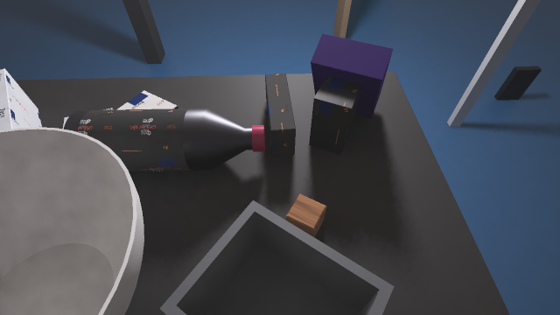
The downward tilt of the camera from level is 50 deg.
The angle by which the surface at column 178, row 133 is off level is 33 deg.
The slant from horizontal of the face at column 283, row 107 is 0 deg.
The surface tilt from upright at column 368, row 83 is 25 deg.
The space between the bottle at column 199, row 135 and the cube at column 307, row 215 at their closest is 6.7 centimetres.
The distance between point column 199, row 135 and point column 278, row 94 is 12.0 centimetres.
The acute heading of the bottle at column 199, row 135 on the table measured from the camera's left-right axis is 1 deg.
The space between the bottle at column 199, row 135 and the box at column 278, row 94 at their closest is 0.6 centimetres.
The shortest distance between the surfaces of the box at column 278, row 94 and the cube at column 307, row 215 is 7.3 centimetres.
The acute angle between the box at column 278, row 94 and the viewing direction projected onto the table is 5 deg.
